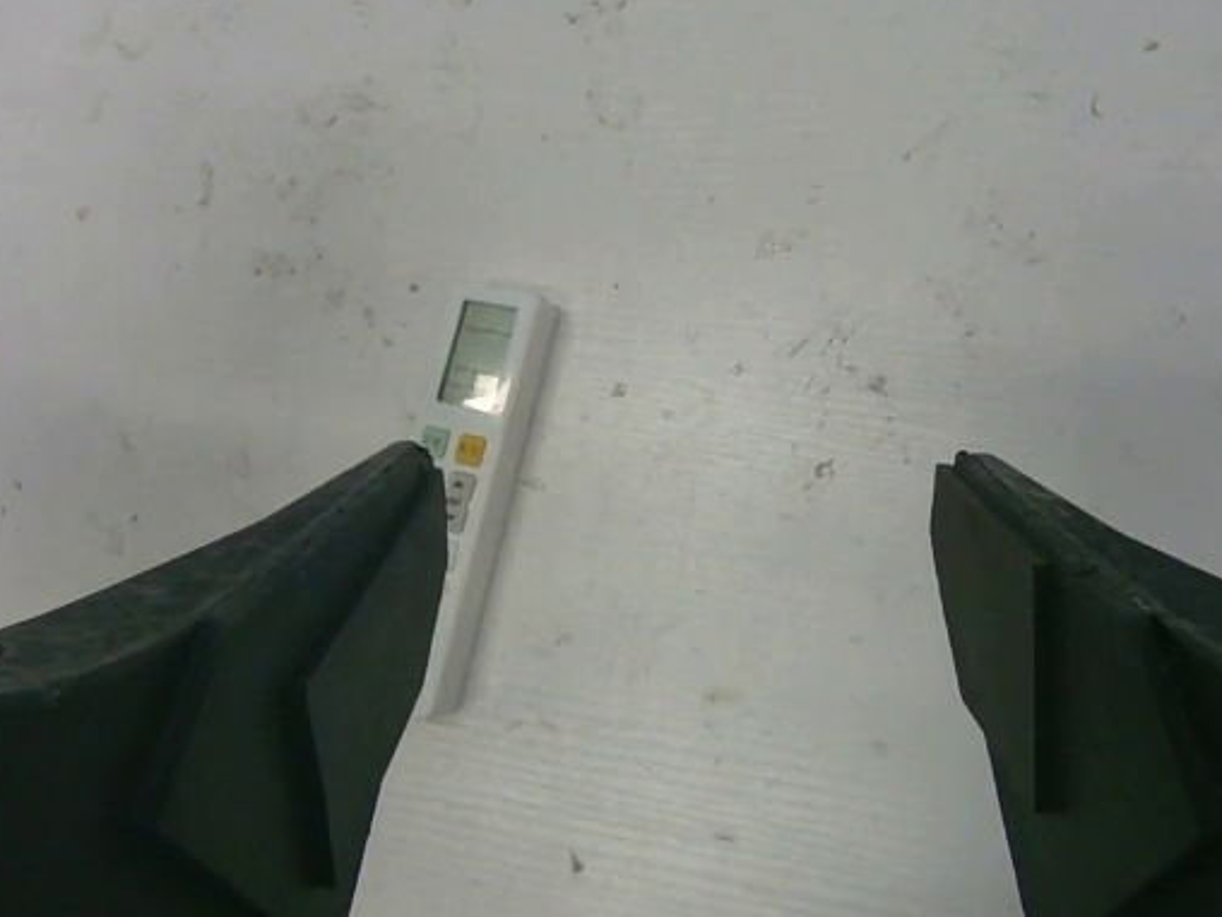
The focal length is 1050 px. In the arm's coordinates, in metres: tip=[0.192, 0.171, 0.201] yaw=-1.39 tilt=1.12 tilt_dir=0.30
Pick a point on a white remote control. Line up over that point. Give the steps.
White remote control: at (491, 369)
Where the gripper would land: (839, 533)
Gap right in the picture ~ -0.120 m
Gap up in the picture ~ 0.059 m
Picture right, in the arm's axes = (cos(yaw), sin(yaw)) = (cos(-1.39), sin(-1.39)) = (0.180, -0.984)
Picture up, in the arm's axes = (-sin(yaw), cos(yaw)) = (0.984, 0.180)
Move = gap right * picture right + gap up * picture up = -0.120 * (0.180, -0.984) + 0.059 * (0.984, 0.180) = (0.036, 0.129) m
Target = tip + move = (0.192, 0.171) + (0.036, 0.129) = (0.228, 0.300) m
Distance to move = sqrt(0.036**2 + 0.129**2) = 0.134 m
Lined up to begin with (within 0.02 m)? 0.134 >= 0.02, so no
